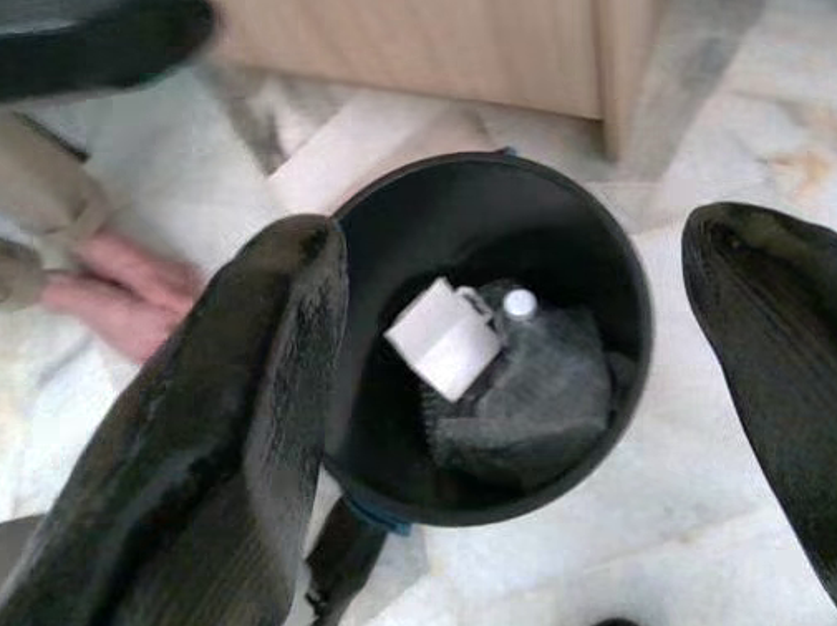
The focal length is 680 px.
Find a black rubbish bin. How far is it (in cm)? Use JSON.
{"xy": [488, 332], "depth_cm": 62.8}
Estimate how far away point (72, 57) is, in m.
0.148
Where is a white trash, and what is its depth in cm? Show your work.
Pixel: (443, 338)
Endpoints: (413, 372), (483, 303)
Size in pixels = sqrt((483 - 413)^2 + (372 - 303)^2) = 98 px
Physical size: about 9.1 cm
Distance from the camera = focal length * physical size / size in pixels = 680 * 9.1 / 98 = 63.1 cm
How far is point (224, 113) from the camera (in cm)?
101.6
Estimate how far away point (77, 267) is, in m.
0.900
